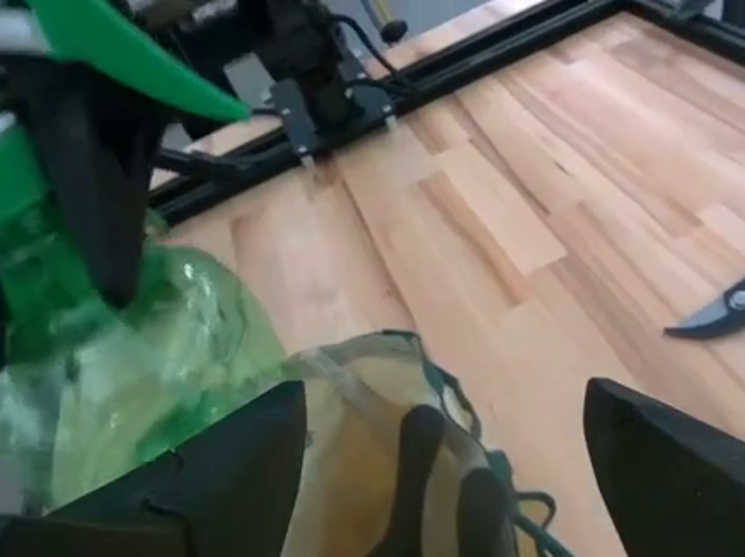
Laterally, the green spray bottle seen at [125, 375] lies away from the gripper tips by 82 mm left.
